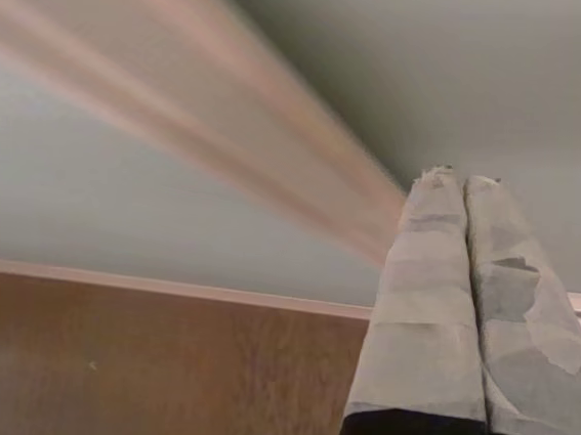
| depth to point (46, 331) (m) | 1.007 |
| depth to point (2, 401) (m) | 1.002 |
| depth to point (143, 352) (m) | 0.941 |
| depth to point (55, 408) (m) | 0.969 |
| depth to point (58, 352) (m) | 0.989 |
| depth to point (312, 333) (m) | 0.857 |
